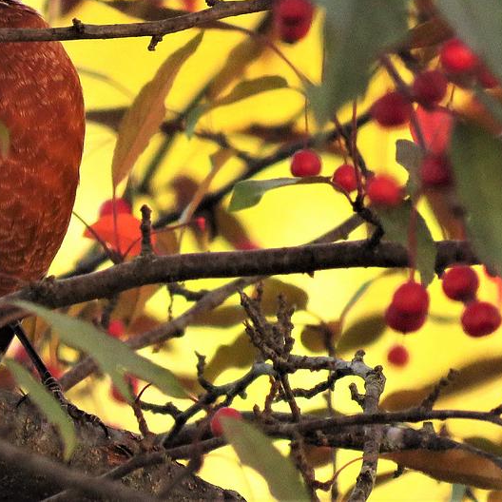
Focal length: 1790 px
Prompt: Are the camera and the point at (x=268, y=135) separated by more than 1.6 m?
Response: No

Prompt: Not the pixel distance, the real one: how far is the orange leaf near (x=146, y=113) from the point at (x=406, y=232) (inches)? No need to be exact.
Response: Approximately 5 in

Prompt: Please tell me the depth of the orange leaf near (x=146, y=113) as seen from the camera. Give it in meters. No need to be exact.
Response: Approximately 0.61 m

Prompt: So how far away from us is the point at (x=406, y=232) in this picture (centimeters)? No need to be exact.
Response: Approximately 51 cm

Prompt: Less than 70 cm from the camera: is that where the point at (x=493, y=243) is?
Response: Yes

